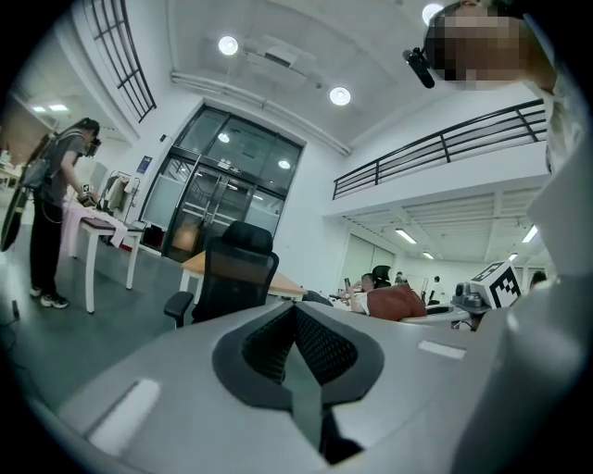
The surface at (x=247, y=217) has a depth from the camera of 347 centimetres.
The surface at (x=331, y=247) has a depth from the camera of 412 centimetres.
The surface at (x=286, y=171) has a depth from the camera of 401 centimetres.
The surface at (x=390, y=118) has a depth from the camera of 250 centimetres.
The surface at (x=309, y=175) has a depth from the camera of 391 centimetres.
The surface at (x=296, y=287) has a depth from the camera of 123 centimetres.
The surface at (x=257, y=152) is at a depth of 362 centimetres.
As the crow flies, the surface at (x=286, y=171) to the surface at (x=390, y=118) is 320 centimetres.
